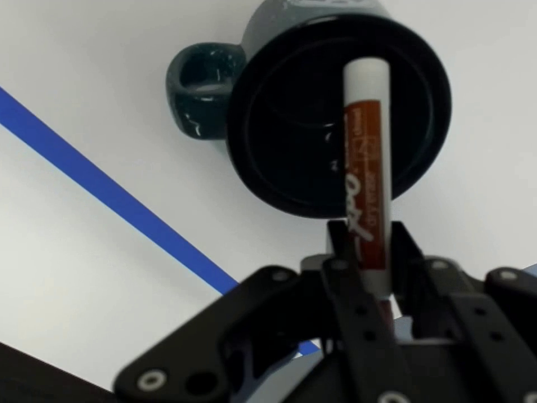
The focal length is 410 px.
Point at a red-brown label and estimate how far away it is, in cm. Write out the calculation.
Pixel: (367, 168)
Endpoints: (364, 101), (368, 269)
Apparent size = √((368 - 364)² + (269 - 101)²) = 168 px
True size ≈ 6.2 cm
Distance = focal length · true size / apparent size = 410 · 6.2 / 168 = 15.1 cm
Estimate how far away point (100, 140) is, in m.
0.287
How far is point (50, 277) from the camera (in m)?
0.376
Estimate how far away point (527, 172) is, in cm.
32.3
